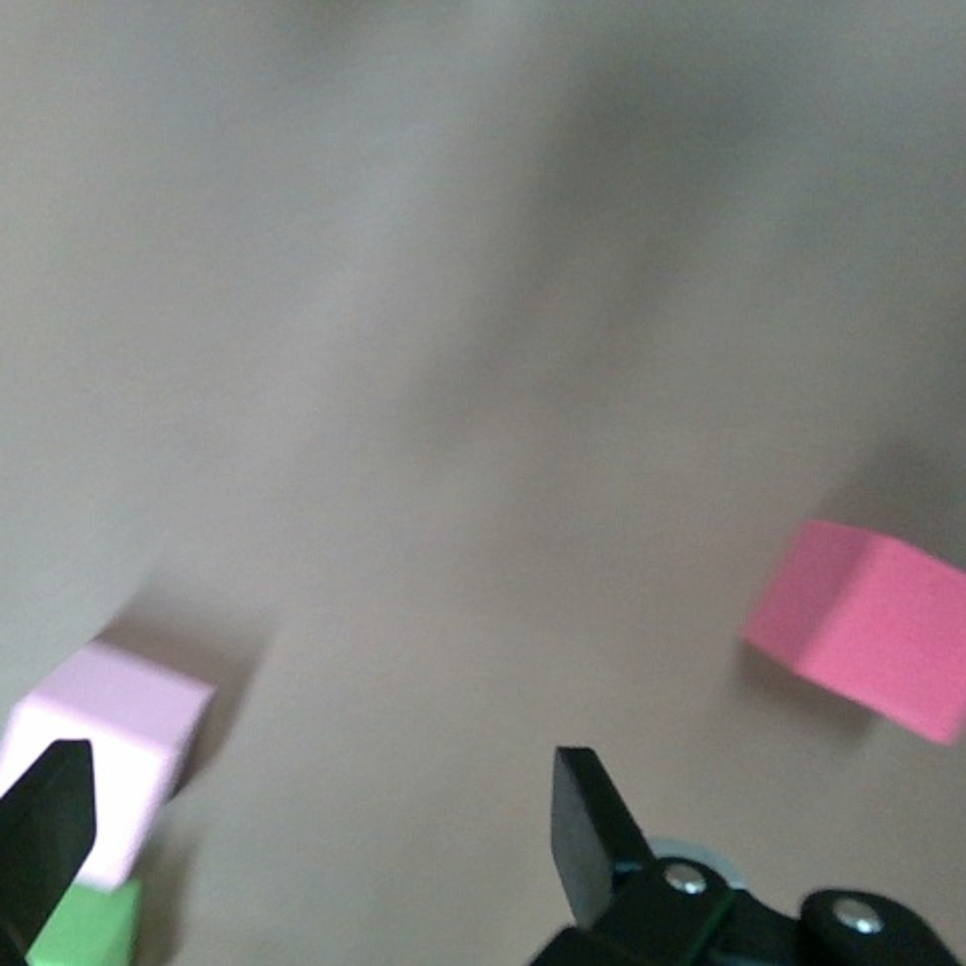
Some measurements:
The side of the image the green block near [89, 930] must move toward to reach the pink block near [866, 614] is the right.
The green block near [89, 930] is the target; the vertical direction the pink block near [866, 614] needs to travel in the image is down.
